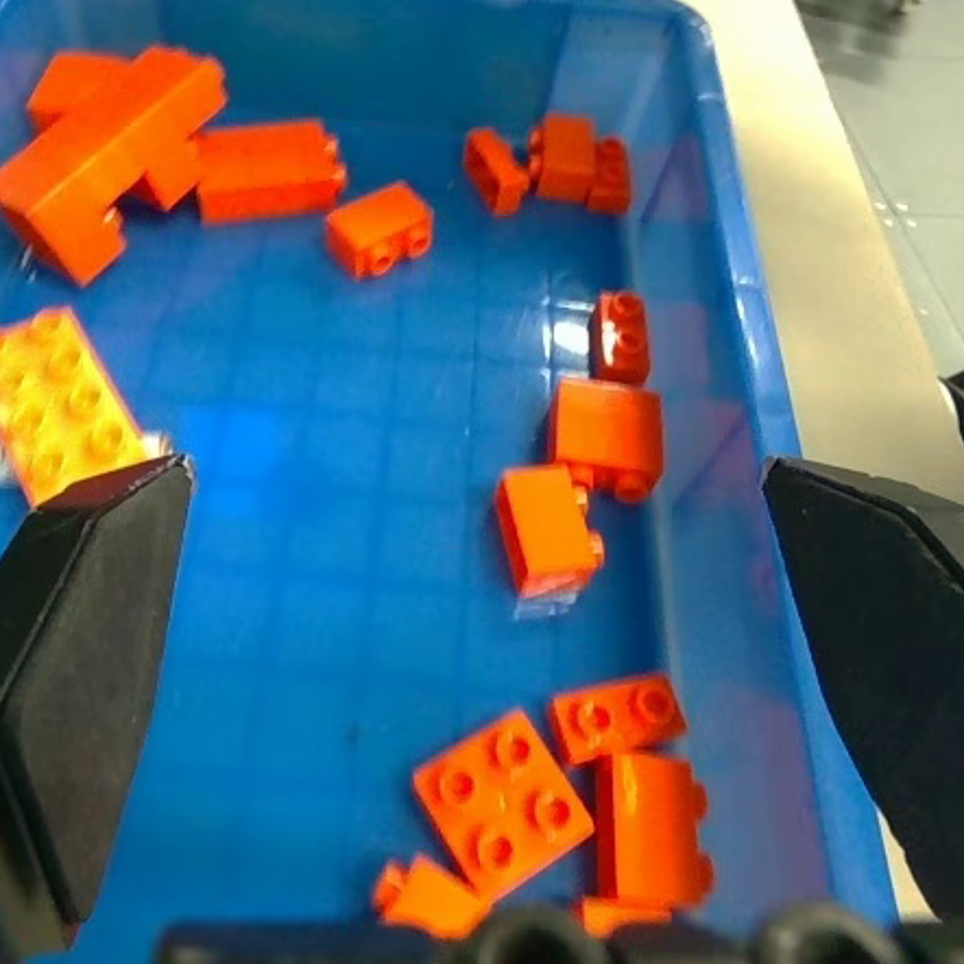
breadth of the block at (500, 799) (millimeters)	29
